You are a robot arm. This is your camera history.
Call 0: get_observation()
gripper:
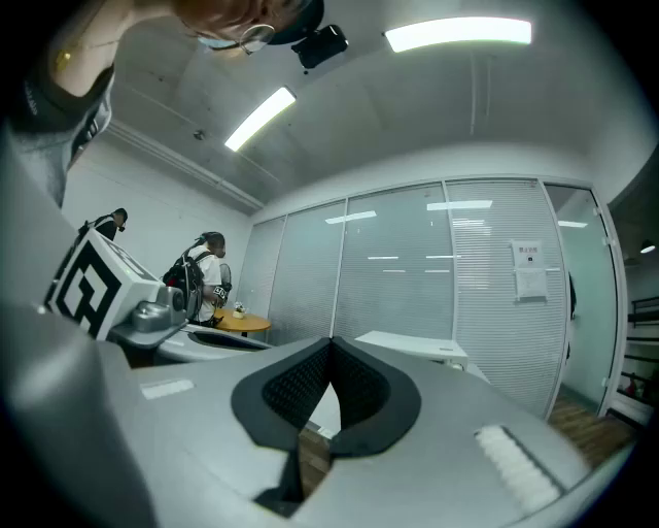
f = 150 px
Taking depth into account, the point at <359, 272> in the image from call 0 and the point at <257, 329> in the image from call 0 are 3.8 feet apart.
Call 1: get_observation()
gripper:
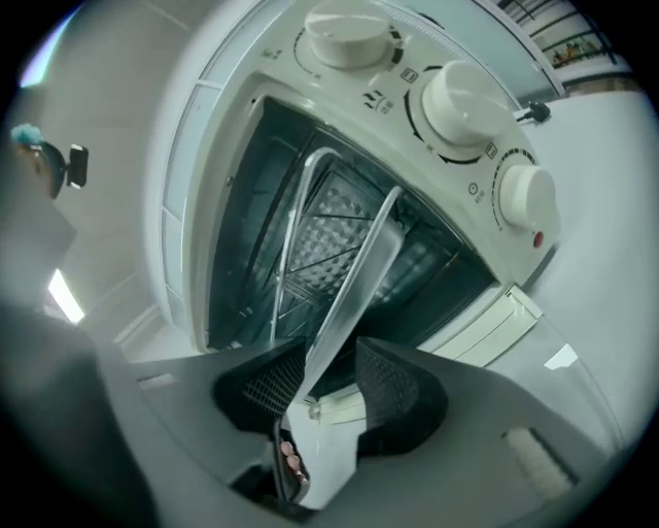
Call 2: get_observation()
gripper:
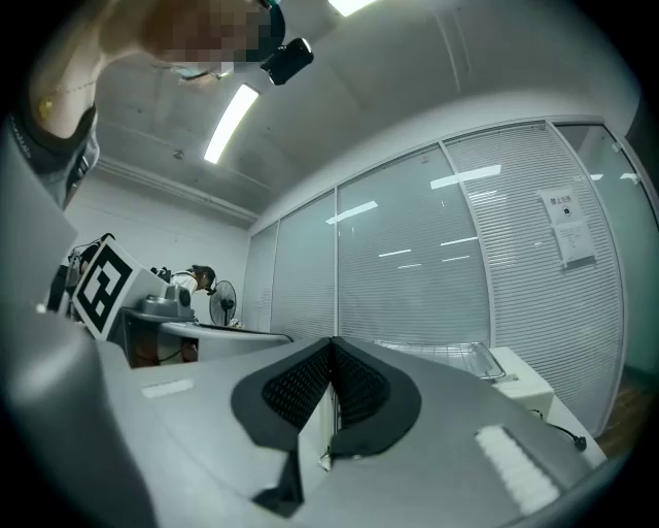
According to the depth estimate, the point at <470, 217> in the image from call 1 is 0.2 feet from the camera.
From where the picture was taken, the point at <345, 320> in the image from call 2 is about 3.9 feet away.
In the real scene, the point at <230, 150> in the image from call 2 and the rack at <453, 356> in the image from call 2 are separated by 11.4 feet, point to point.
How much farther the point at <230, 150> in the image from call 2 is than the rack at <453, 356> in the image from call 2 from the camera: 5.9 feet.
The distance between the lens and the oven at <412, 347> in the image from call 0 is 1.6 feet.
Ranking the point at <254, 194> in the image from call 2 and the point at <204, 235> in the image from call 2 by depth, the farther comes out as the point at <254, 194> in the image from call 2.
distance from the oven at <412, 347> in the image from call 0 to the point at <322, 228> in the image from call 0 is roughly 5.4 feet
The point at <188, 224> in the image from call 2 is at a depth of 7.1 feet.
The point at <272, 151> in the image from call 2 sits 7.2 feet from the camera.
